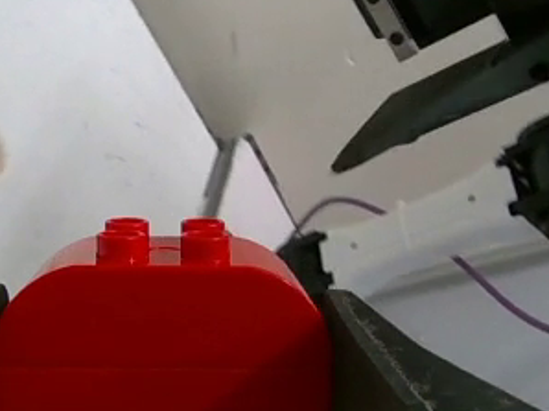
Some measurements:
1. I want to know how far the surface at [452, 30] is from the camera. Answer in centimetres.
roughly 31.4 centimetres
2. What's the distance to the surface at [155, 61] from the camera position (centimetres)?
roughly 84.7 centimetres
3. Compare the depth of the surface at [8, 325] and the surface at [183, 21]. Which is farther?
the surface at [183, 21]
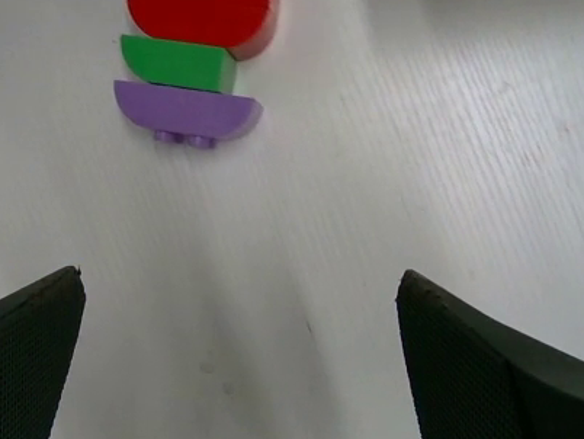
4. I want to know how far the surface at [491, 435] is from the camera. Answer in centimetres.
roughly 9.1 centimetres
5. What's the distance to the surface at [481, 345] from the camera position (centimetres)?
roughly 9.7 centimetres
